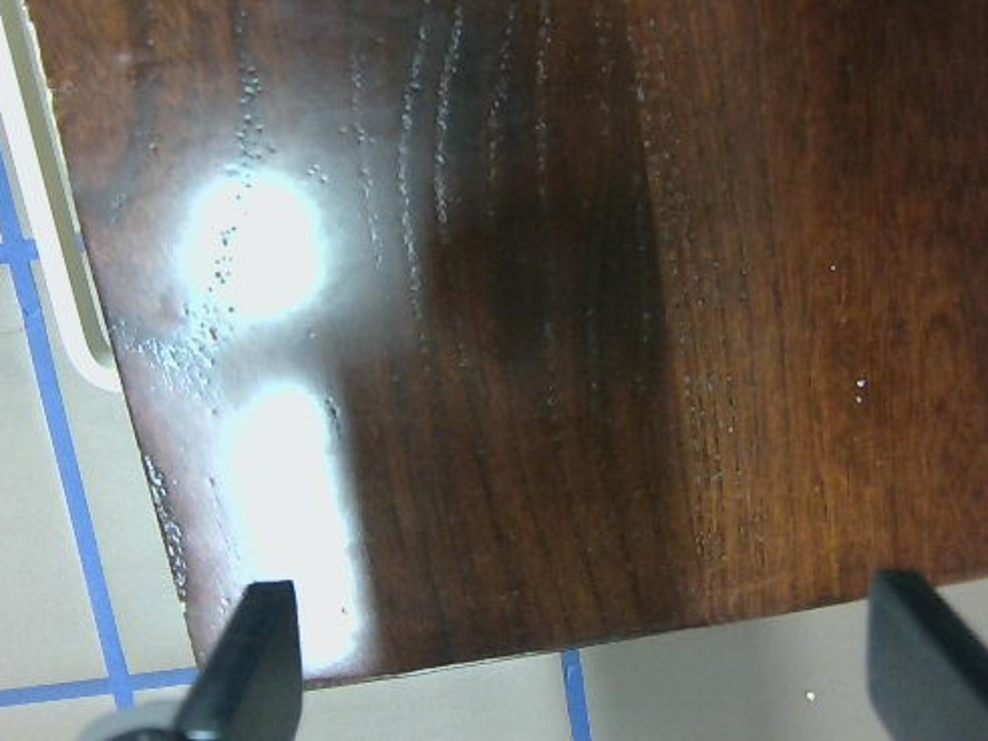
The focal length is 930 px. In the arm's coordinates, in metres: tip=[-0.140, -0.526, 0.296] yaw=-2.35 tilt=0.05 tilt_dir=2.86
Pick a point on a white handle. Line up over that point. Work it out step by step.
White handle: pixel (63, 288)
Going straight down, the gripper lands at: (544, 420)
Offset right in the image ≈ -0.167 m
Offset up in the image ≈ 0.023 m
Image right, in the arm's axes = (cos(yaw), sin(yaw)) = (cos(-2.35), sin(-2.35)) = (-0.703, -0.711)
Image up, in the arm's axes = (-sin(yaw), cos(yaw)) = (0.711, -0.703)
Move = offset right · image right + offset up · image up = -0.167 · (-0.703, -0.711) + 0.023 · (0.711, -0.703) = (0.134, 0.103) m
New position = tip + move = (-0.140, -0.526) + (0.134, 0.103) = (-0.006, -0.423) m
Length of the move = √(0.134² + 0.103²) = 0.169 m
Lined up before moving (within 0.02 m)? 0.169 ≥ 0.02, so no
